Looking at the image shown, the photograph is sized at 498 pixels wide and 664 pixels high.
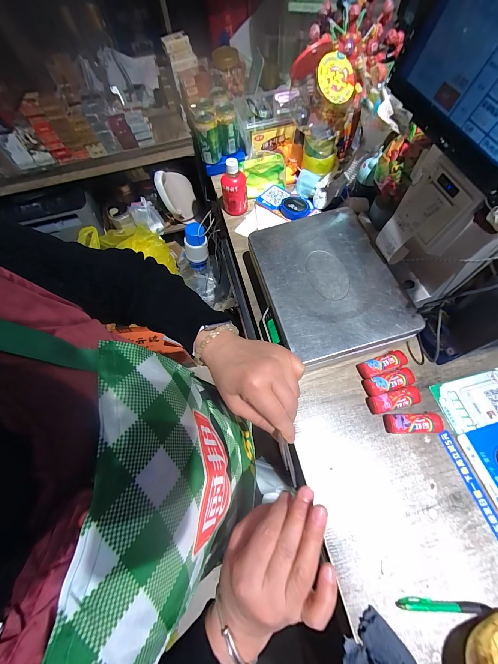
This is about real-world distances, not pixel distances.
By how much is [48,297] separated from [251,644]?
0.36 metres

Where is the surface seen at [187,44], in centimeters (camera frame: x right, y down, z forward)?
(-20.5, -96.4, 85.9)

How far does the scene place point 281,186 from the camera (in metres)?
0.77

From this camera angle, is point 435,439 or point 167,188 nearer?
point 435,439

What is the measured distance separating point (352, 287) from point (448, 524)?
447 millimetres

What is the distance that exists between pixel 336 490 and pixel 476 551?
9.16 inches

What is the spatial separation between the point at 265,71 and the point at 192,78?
329 millimetres

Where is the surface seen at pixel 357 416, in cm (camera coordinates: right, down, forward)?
(21.8, 16.9, 51.4)

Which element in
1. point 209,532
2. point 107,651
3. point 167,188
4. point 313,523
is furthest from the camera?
point 167,188

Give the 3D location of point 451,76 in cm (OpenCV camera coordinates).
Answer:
(27.7, -35.0, 35.2)

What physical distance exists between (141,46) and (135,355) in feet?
4.87

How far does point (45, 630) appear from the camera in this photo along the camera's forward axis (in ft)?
0.43

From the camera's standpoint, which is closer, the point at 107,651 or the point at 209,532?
the point at 107,651

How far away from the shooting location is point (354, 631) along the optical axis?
386mm

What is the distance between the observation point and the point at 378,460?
482mm

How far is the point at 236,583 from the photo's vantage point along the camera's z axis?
21.5 centimetres

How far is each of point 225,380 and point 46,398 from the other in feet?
0.50

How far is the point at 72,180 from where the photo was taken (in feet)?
3.19

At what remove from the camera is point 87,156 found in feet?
3.05

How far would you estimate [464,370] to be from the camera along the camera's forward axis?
0.54 meters

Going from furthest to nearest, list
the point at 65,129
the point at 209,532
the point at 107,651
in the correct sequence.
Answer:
the point at 65,129 > the point at 209,532 > the point at 107,651

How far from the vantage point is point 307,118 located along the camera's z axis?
2.536 feet
